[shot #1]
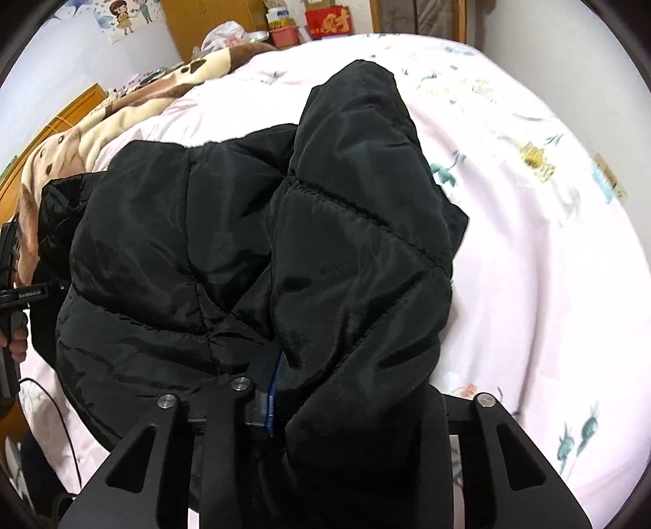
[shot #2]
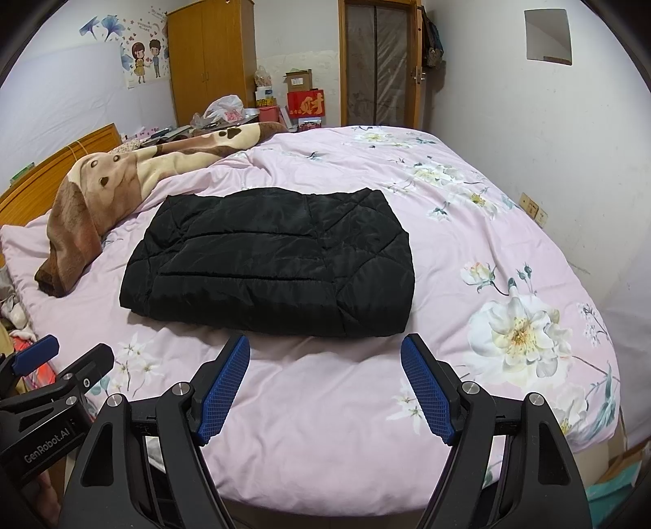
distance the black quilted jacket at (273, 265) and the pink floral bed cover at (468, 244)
407 millimetres
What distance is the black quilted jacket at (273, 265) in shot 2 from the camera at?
327 millimetres
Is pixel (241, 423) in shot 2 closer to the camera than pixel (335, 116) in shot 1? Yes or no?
no
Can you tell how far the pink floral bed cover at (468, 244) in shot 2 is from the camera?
471 millimetres
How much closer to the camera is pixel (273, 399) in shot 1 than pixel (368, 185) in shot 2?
611 millimetres
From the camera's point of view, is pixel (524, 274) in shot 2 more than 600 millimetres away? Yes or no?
no
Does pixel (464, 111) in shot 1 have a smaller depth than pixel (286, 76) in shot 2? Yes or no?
yes
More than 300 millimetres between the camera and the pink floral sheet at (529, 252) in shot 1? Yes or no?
no
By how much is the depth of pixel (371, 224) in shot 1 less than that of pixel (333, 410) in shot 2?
184 millimetres
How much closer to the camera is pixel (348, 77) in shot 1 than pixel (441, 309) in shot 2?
255 millimetres
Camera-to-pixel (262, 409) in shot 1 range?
68 millimetres
